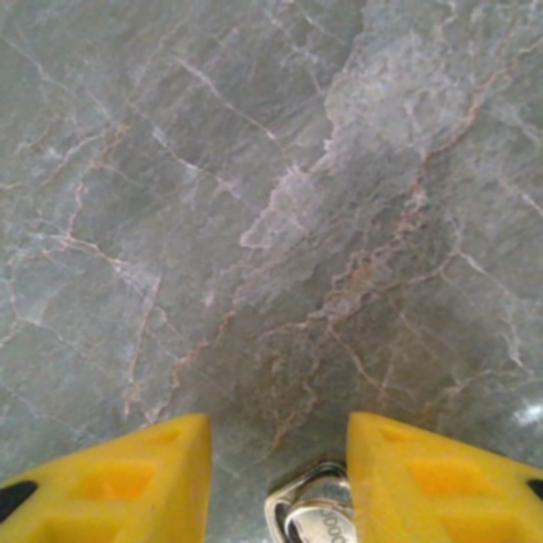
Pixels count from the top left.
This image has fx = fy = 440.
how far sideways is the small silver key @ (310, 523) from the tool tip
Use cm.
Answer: right by 0.7 cm
